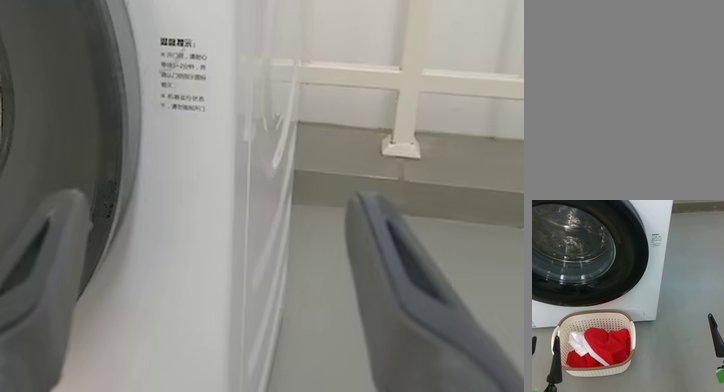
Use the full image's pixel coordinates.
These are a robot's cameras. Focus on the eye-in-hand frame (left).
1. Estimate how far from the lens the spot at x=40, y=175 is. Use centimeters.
39.5
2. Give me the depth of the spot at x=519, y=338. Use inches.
37.7
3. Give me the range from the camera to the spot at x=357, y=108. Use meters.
1.316
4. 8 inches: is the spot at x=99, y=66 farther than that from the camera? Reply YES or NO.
YES
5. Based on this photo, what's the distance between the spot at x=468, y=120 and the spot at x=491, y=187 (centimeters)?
21.2
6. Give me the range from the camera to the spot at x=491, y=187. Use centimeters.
120.6
